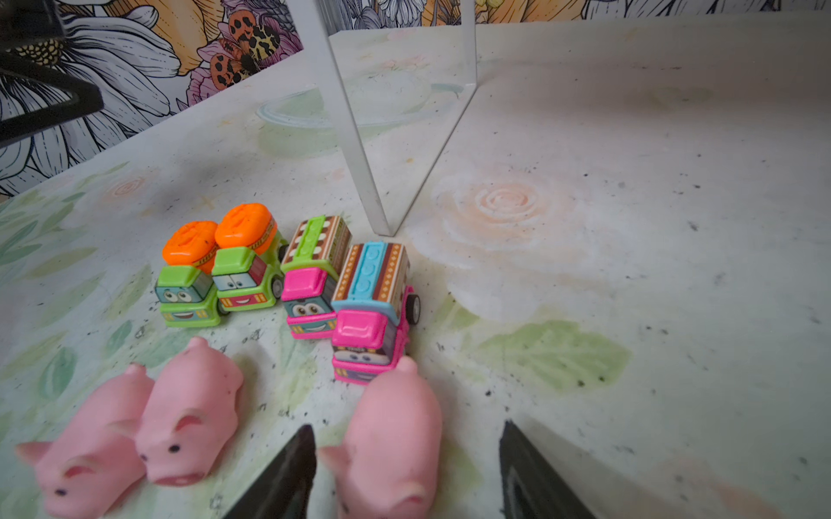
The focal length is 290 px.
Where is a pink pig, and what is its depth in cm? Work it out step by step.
Location: (186, 426)
Opposite edges: (153, 388), (222, 447)
Size in the image = √((222 - 153)² + (447 - 388)²) = 91 px
Physical size ≈ 3.4 cm
Distance = focal length · physical size / size in the image = 290 · 3.4 / 91 = 10.8 cm
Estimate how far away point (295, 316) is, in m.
0.13
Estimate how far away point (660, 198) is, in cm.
15.2
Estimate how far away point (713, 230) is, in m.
0.14
